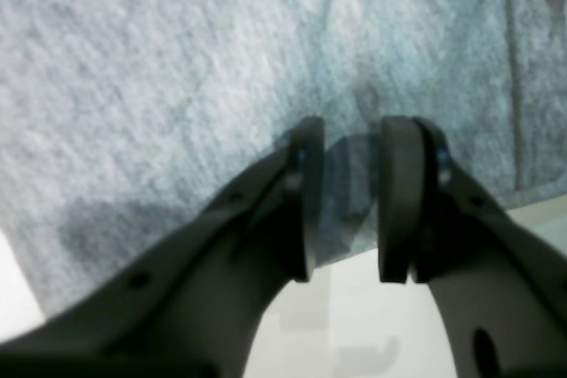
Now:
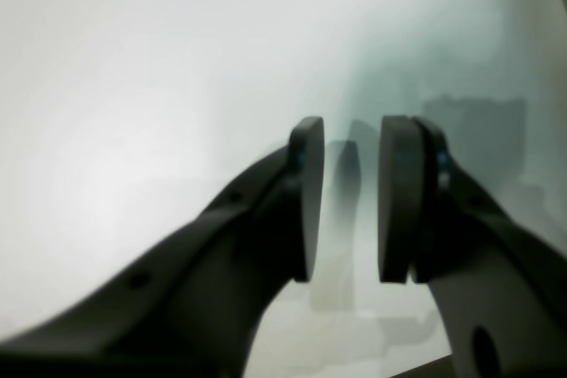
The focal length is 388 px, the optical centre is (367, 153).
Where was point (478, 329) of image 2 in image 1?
on the gripper
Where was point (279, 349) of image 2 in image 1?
out of view
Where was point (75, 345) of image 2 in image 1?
on the gripper
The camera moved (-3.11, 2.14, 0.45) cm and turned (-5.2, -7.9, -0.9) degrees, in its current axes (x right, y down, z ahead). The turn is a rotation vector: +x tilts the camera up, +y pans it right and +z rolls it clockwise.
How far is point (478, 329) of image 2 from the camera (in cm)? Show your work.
In image 1: it moves with the camera, so can't triangulate
Depth ≈ 7.8 cm
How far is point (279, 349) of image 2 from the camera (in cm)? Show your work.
In image 1: out of view, so can't triangulate
Depth ≈ 17.8 cm
